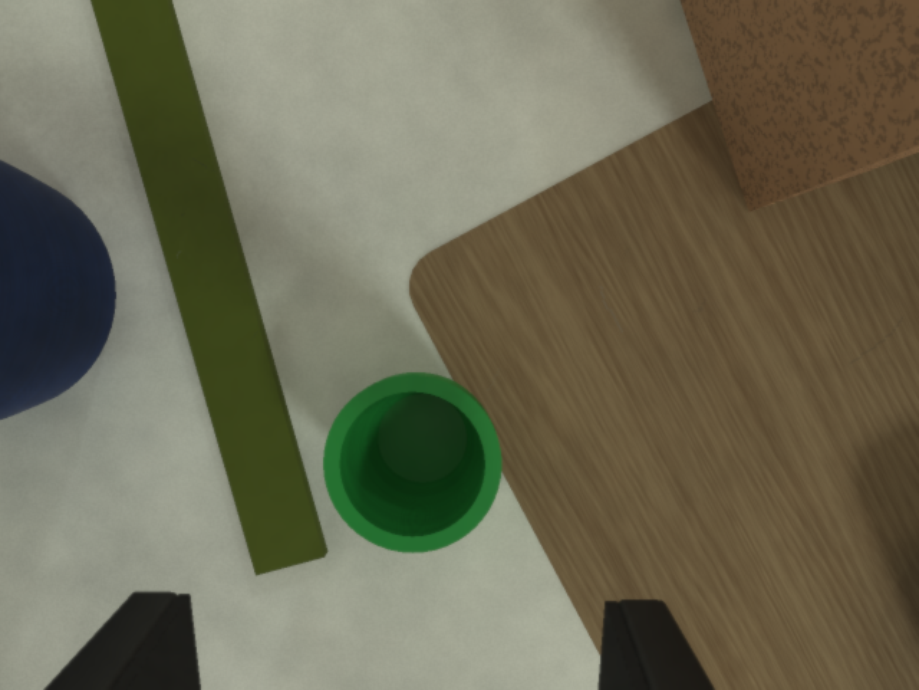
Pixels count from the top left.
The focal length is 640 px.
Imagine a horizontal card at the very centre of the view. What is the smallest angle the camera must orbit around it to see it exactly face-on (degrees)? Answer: Around 2°
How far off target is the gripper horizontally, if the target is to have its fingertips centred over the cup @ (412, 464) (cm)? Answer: Around 2.1 cm
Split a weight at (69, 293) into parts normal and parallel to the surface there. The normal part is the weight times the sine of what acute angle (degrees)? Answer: Around 5°
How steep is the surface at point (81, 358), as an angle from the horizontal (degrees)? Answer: Around 82°
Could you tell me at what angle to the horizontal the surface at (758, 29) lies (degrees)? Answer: Around 90°
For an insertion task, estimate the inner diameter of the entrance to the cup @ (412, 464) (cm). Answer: Around 3.8 cm
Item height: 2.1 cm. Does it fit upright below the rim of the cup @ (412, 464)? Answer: Yep
